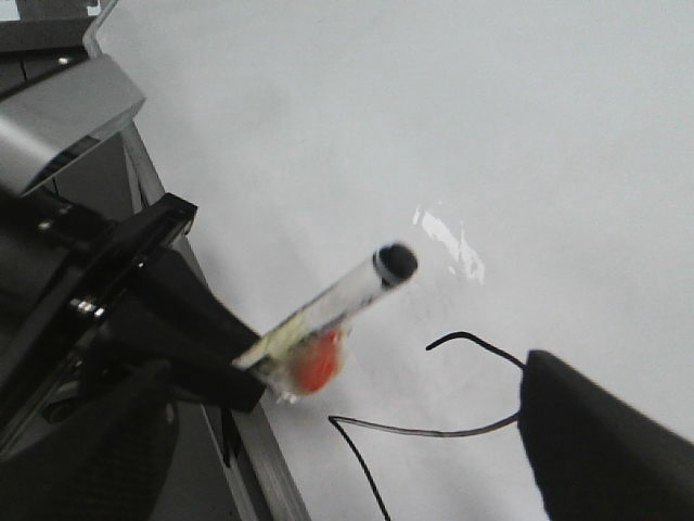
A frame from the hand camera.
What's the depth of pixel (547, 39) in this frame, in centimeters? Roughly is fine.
29 cm
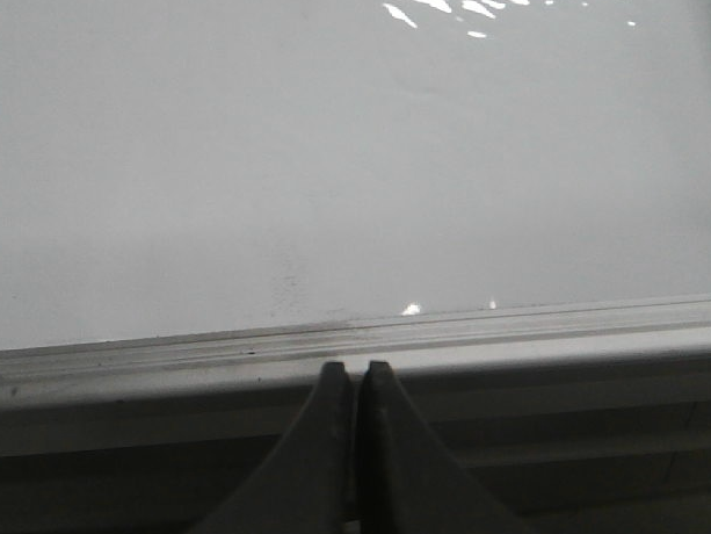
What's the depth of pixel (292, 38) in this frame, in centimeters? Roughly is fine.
19 cm
